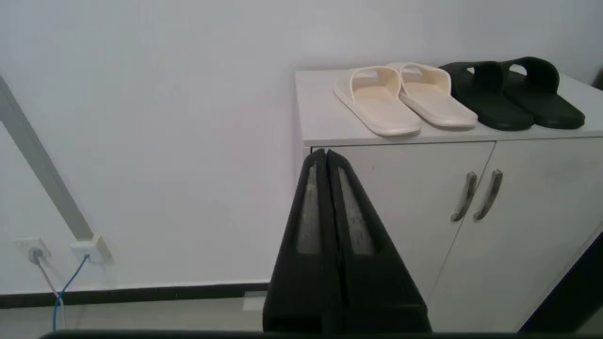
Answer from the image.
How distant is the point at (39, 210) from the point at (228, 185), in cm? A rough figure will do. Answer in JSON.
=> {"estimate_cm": 40}
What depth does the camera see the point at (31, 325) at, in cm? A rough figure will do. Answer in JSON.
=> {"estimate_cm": 78}
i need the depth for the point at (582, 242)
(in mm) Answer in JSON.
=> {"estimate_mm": 451}
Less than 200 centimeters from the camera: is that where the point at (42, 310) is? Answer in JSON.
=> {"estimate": true}
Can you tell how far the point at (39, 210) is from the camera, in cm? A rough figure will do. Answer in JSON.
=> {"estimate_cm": 64}
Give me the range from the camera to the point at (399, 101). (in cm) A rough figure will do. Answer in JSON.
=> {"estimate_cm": 36}
